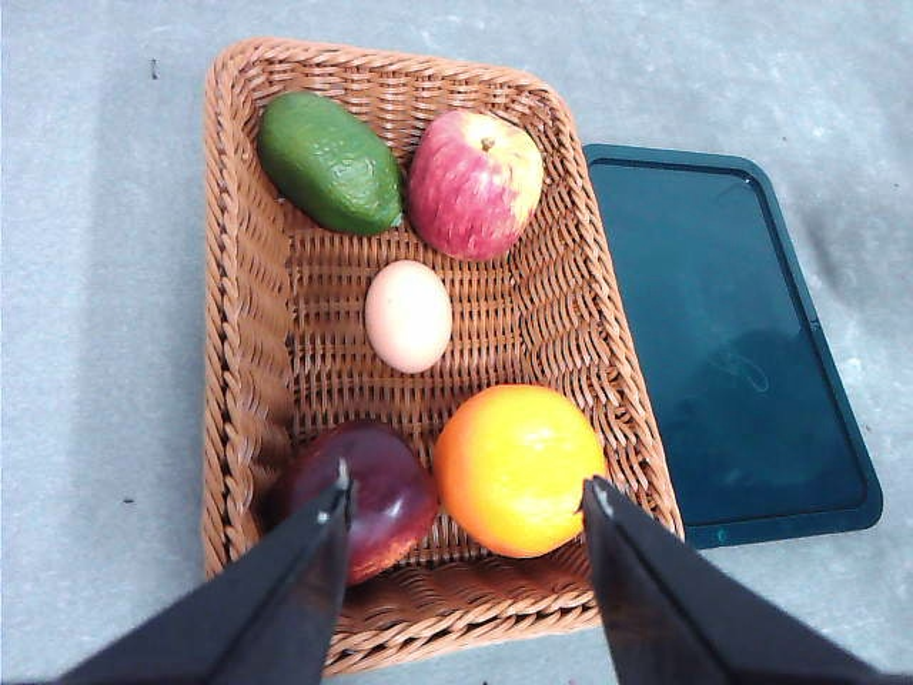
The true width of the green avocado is five centimetres.
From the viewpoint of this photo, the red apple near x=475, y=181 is thirty-two centimetres away.
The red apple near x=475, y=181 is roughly seven centimetres across.
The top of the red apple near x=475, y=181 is eight centimetres above the table.
